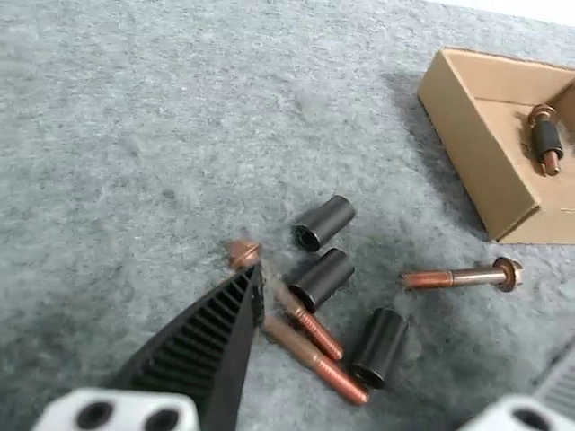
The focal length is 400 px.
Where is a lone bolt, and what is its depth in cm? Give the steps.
Position in the image: (463, 277)
Edges: (405, 272), (520, 275)
Size in pixels = √((520 − 405)² + (275 − 272)²) = 115 px
Actual size ≈ 6.2 cm
Distance from the camera = focal length × actual size / size in pixels = 400 × 6.2 / 115 = 21.6 cm
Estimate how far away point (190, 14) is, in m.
0.305
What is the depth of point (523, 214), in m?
0.224
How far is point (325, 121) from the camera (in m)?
0.268
